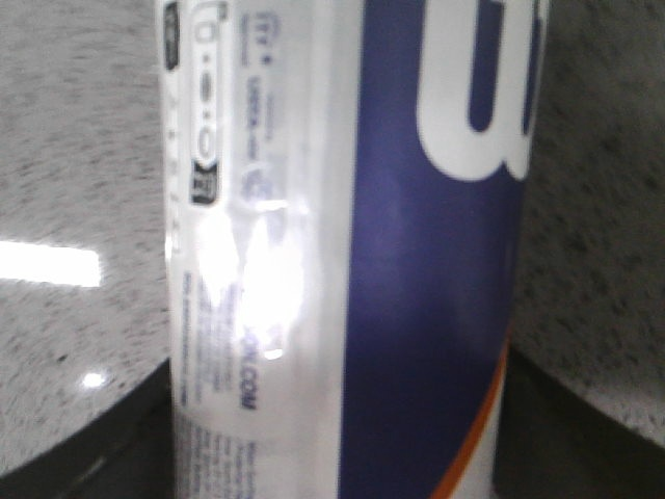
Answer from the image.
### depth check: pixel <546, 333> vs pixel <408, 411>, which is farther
pixel <546, 333>

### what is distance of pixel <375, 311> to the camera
3.1 inches

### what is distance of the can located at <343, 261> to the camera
3.0 inches

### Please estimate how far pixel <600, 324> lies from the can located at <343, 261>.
4.3 inches

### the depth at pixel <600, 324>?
5.9 inches

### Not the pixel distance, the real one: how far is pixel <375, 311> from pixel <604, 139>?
4.0 inches

